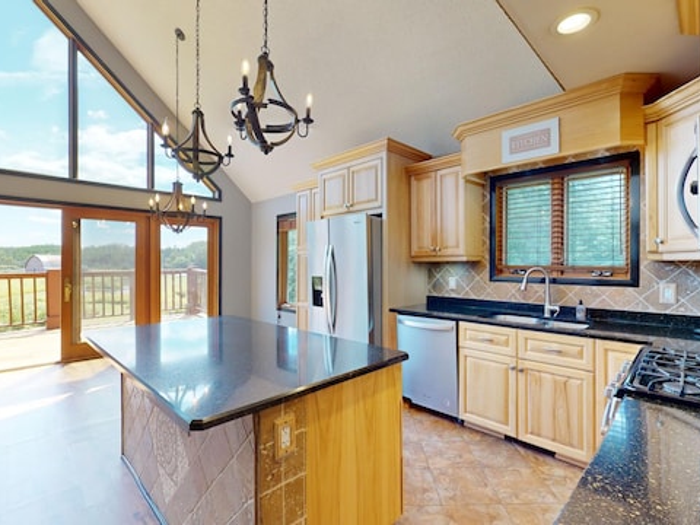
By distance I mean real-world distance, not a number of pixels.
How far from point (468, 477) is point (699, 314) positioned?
5.71ft

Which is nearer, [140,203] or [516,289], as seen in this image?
[516,289]

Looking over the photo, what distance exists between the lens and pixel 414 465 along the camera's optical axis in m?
2.28

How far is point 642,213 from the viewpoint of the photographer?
2348mm

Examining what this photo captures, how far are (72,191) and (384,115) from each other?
4006mm

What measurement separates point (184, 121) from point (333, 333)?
13.8 feet

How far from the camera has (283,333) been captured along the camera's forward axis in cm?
213

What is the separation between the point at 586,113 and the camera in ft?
7.23

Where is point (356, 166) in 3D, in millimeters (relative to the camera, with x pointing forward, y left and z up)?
(3395, -69, 888)

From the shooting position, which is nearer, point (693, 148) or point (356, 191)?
point (693, 148)

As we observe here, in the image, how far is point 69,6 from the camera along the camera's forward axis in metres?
4.64

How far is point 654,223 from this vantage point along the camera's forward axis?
6.80 ft

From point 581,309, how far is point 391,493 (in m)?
1.88

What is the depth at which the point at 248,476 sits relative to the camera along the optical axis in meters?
1.21

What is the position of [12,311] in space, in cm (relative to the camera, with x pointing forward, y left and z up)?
(570, 501, -73)

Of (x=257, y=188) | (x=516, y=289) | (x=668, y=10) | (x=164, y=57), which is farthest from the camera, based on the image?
(x=257, y=188)

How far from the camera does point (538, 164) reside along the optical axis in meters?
2.55

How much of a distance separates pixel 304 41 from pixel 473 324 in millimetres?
2835

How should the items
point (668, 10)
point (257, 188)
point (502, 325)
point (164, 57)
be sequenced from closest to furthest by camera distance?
point (668, 10)
point (502, 325)
point (164, 57)
point (257, 188)

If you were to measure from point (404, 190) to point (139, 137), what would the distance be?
413 centimetres

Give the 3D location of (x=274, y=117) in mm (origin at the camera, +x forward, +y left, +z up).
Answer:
(4314, 866, 1695)

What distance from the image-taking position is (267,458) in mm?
1203

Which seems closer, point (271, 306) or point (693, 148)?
point (693, 148)
